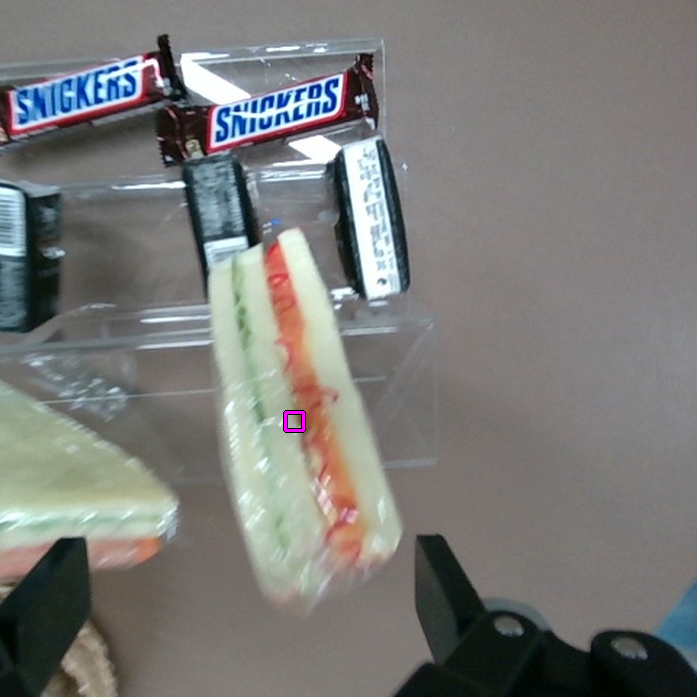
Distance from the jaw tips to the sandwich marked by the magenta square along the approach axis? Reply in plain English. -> 5.7 centimeters in the pointing direction.
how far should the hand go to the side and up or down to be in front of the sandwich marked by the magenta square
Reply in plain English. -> Slide 1.0 centimeters to the right and 1.9 centimeters up.
